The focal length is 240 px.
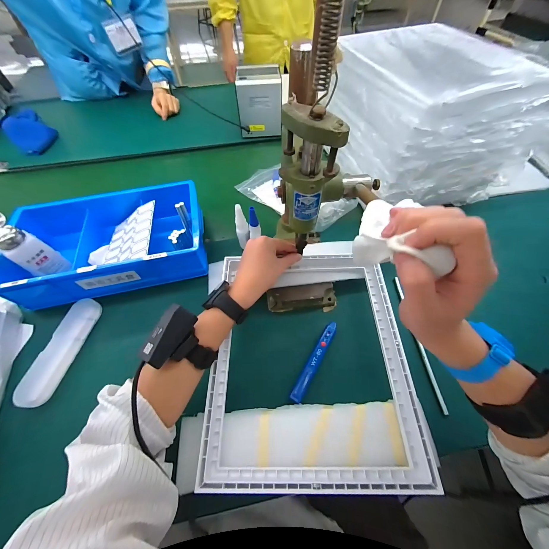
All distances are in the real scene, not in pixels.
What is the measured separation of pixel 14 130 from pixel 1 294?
63.8 centimetres

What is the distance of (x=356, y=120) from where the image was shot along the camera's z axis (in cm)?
49.5

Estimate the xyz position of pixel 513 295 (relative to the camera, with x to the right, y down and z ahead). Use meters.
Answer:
(0.653, 0.058, 0.647)

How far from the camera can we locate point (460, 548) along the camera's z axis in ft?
1.277

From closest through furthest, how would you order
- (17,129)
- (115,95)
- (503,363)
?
(503,363) → (17,129) → (115,95)

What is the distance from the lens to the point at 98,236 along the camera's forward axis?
52.2cm

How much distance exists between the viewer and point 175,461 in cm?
30.1

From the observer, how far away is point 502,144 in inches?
16.68

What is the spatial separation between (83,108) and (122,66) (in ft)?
0.747

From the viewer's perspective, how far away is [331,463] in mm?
291

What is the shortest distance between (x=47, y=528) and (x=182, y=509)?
14.8cm

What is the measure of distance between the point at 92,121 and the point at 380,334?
3.879ft

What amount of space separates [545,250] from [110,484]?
893 millimetres

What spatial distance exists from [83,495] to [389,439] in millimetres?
324

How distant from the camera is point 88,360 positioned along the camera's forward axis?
16.83 inches

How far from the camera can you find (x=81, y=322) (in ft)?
1.376

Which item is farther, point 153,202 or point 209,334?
point 153,202

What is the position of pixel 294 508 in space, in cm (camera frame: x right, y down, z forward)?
(3.4, 39.1, 39.7)

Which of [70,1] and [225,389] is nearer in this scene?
[225,389]

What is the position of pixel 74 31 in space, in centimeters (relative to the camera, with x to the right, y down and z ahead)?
(-56.7, -68.9, 67.1)

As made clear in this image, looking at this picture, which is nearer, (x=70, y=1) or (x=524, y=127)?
(x=524, y=127)

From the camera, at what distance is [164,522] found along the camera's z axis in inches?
9.01

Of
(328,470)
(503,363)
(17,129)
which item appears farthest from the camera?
(17,129)
